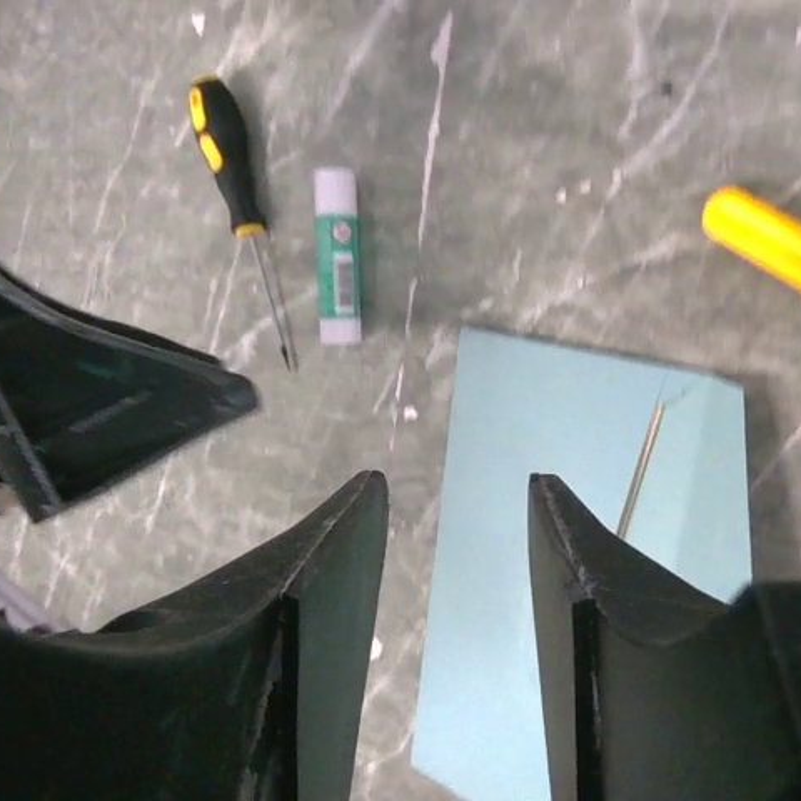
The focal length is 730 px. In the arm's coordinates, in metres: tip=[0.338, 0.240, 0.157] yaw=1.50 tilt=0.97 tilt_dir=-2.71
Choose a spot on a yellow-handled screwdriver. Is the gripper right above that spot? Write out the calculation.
Yellow-handled screwdriver: at (219, 124)
Where the gripper would land: (697, 426)
Gap right in the picture ≈ -0.242 m
Gap up in the picture ≈ 0.145 m
Picture right, in the arm's axes = (cos(yaw), sin(yaw)) = (cos(1.50), sin(1.50)) = (0.071, 0.997)
Picture up, in the arm's axes = (-sin(yaw), cos(yaw)) = (-0.997, 0.071)
Move = gap right · picture right + gap up · picture up = -0.242 · (0.071, 0.997) + 0.145 · (-0.997, 0.071) = (-0.162, -0.231) m
Goal = tip + move = (0.338, 0.240) + (-0.162, -0.231) = (0.176, 0.009) m
Distance to move = √((-0.162)² + (-0.231)²) = 0.282 m
Lined up (within 0.02 m)? 0.282 ≥ 0.02, so no
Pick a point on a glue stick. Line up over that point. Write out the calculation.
Glue stick: at (337, 204)
Where the gripper would land: (697, 426)
Gap right in the picture ≈ -0.164 m
Gap up in the picture ≈ 0.097 m
Picture right, in the arm's axes = (cos(yaw), sin(yaw)) = (cos(1.50), sin(1.50)) = (0.071, 0.997)
Picture up, in the arm's axes = (-sin(yaw), cos(yaw)) = (-0.997, 0.071)
Move = gap right · picture right + gap up · picture up = -0.164 · (0.071, 0.997) + 0.097 · (-0.997, 0.071) = (-0.108, -0.157) m
Goal = tip + move = (0.338, 0.240) + (-0.108, -0.157) = (0.230, 0.083) m
Distance to move = √((-0.108)² + (-0.157)²) = 0.191 m
Lined up before the move (within 0.02 m)? 0.191 ≥ 0.02, so no
